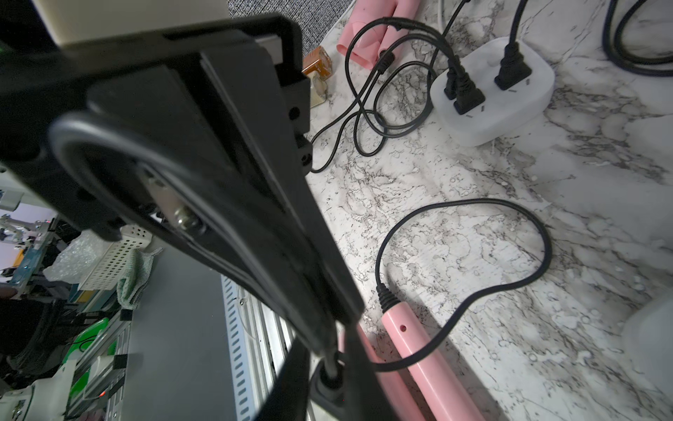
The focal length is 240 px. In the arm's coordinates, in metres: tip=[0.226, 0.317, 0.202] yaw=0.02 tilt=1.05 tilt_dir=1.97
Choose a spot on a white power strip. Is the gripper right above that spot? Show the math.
White power strip: pixel (527, 109)
Where the gripper would land: (426, 337)
Offset right in the picture ≈ 0.133 m
Offset up in the picture ≈ 0.190 m
Picture right, in the arm's axes = (cos(yaw), sin(yaw)) = (cos(0.02), sin(0.02)) = (1.000, 0.020)
Picture up, in the arm's axes = (-sin(yaw), cos(yaw)) = (-0.020, 1.000)
Move = offset right × picture right + offset up × picture up = 0.133 × (1.000, 0.020) + 0.190 × (-0.020, 1.000) = (0.129, 0.193) m
New position = tip + move = (0.226, 0.317) + (0.129, 0.193) = (0.355, 0.510) m
Length of the move = √(0.129² + 0.193²) = 0.232 m
Lined up (within 0.02 m)? 0.232 ≥ 0.02, so no
